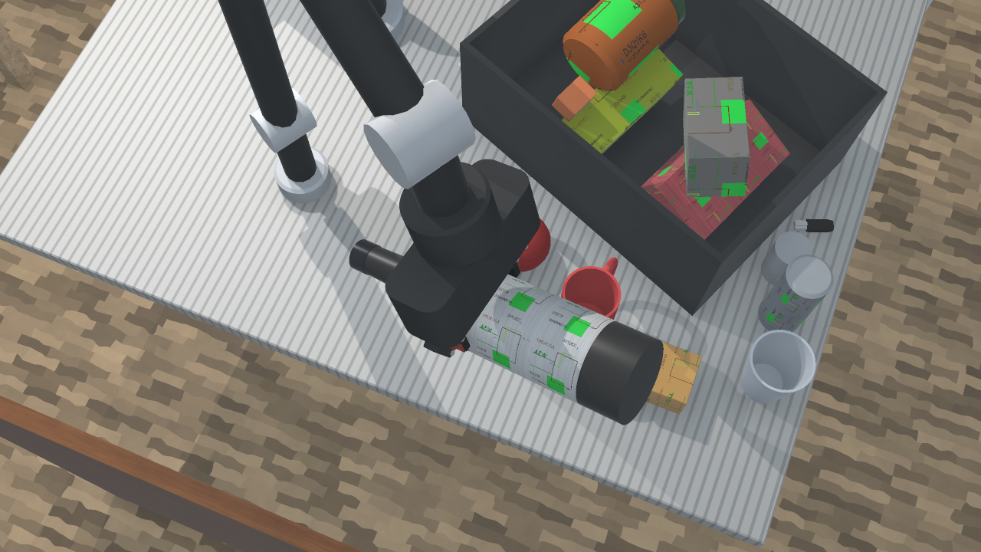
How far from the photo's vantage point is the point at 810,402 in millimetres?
2138

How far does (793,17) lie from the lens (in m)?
1.422

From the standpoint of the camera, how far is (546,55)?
1.393m

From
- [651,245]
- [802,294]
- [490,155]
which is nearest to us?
[802,294]

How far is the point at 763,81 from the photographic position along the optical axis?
1.324 metres

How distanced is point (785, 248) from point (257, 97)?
0.635 metres

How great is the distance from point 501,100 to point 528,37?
139mm

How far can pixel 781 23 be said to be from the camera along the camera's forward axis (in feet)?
4.002

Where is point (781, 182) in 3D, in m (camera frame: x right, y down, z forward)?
(0.377, -0.122, 1.323)

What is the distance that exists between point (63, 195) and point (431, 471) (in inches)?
39.85

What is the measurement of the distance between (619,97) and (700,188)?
0.523 ft

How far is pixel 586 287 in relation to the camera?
1.210m

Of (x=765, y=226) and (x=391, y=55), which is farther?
(x=765, y=226)

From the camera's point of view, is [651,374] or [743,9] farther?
[743,9]

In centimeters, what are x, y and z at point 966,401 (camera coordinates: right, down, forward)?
(99.8, 26.3, 214.0)

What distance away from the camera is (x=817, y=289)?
1127 mm

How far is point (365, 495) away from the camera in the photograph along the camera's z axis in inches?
81.20

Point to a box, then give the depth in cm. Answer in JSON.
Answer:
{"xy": [674, 379], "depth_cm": 117.6}
